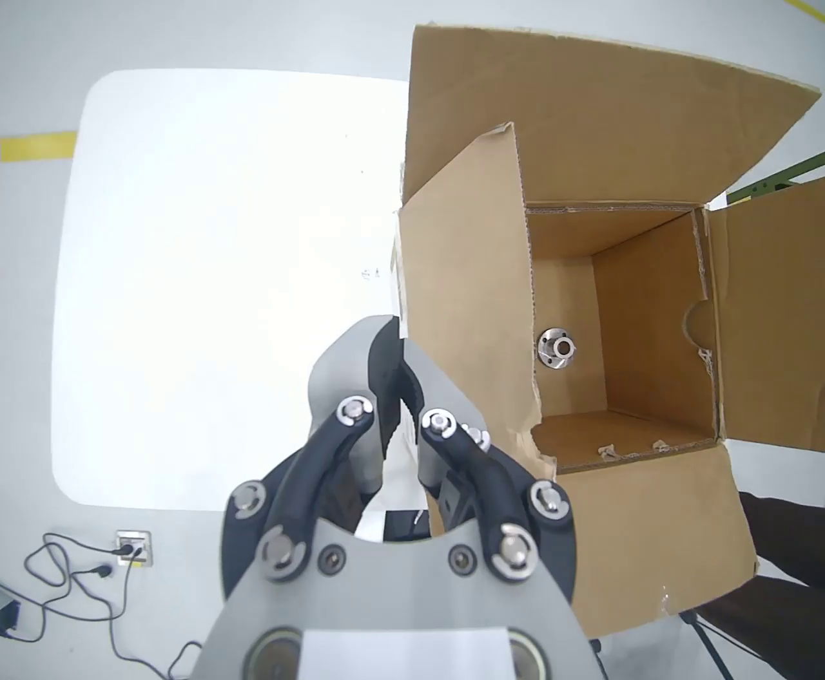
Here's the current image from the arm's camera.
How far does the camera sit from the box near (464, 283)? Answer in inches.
about 7.6 in

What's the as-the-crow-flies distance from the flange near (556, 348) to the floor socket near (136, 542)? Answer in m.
about 1.297 m

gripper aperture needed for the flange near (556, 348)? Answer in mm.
about 54 mm

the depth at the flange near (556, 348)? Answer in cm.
about 41.3 cm

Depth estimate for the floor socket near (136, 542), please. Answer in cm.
about 89.2 cm

